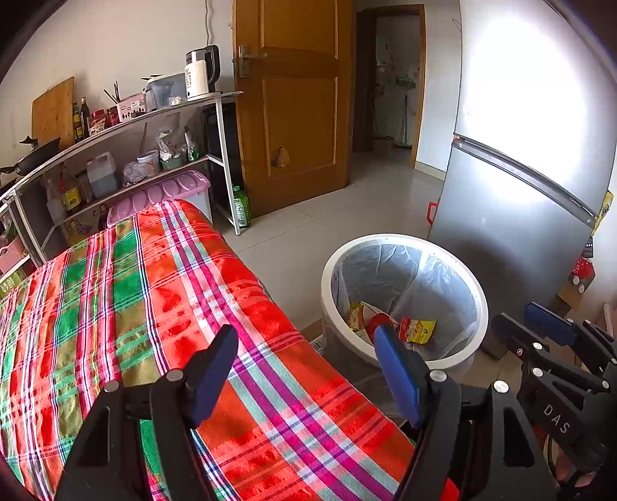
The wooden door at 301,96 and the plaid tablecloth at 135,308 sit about 130.7 cm from each other.
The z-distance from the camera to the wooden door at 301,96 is 106.5 cm.
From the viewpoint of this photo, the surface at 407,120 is 289.8 cm away.
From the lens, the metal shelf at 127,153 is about 92.3 cm away.
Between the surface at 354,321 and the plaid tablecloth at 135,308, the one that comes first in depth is the plaid tablecloth at 135,308.
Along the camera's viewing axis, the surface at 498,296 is 53.7 cm out.
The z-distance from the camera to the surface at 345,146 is 145.7 cm.
